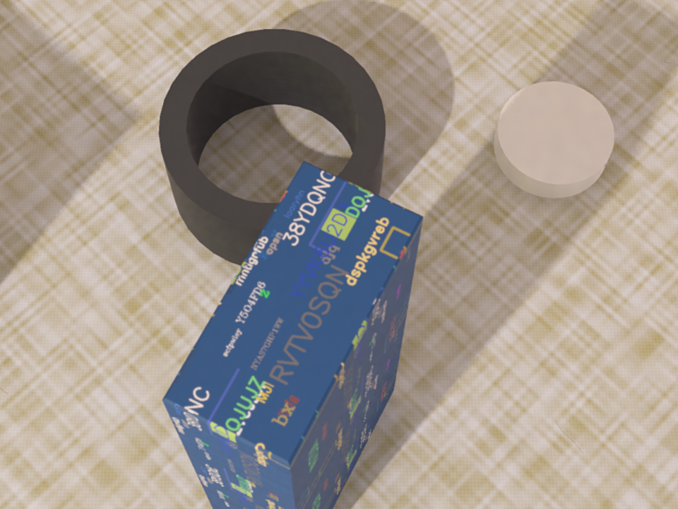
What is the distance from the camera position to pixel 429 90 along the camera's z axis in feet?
1.951

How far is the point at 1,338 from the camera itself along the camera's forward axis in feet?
1.783

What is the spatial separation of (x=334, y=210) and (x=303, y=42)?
20.4 cm

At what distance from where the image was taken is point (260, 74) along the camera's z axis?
0.564 meters

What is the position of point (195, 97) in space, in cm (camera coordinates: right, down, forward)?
(-6.4, -7.0, 53.9)

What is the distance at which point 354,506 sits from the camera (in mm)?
515

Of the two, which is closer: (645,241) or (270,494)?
(270,494)

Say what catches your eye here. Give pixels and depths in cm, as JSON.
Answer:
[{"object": "cap", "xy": [553, 139], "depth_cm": 56.7}]

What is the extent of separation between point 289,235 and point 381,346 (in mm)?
70

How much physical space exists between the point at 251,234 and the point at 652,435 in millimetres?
196

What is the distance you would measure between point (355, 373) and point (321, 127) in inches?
9.02

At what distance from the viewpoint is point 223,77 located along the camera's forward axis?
0.552 meters

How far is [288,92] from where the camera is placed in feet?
1.900

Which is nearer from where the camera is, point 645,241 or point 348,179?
point 348,179

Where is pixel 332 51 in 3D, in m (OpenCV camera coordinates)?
(-0.003, -0.092, 0.547)

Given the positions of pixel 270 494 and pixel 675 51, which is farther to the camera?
pixel 675 51

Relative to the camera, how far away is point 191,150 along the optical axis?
1.801 ft

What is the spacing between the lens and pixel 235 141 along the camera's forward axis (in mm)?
583
